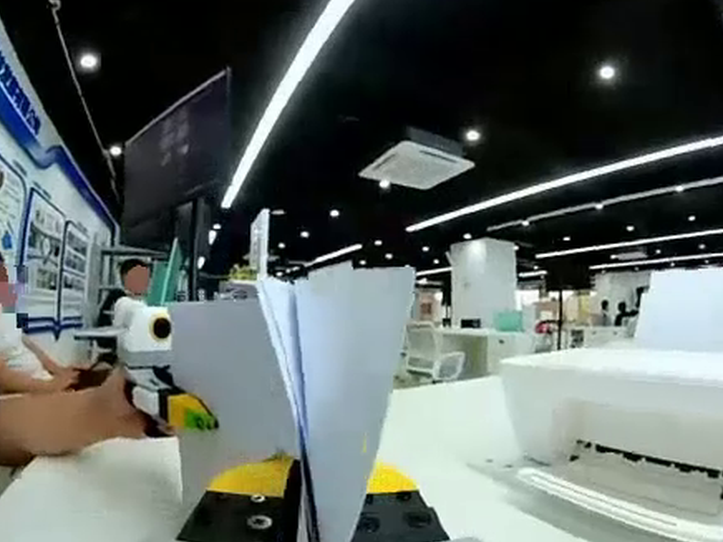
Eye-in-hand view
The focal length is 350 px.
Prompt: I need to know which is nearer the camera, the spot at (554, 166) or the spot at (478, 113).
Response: The spot at (478, 113).

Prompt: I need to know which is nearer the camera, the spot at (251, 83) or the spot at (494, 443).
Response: The spot at (494, 443).

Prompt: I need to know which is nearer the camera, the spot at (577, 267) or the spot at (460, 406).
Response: The spot at (460, 406).

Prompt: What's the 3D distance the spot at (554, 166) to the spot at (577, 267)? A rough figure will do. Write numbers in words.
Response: One hundred forty-three centimetres.

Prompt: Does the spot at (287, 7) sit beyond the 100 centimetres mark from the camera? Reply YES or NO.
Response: YES.

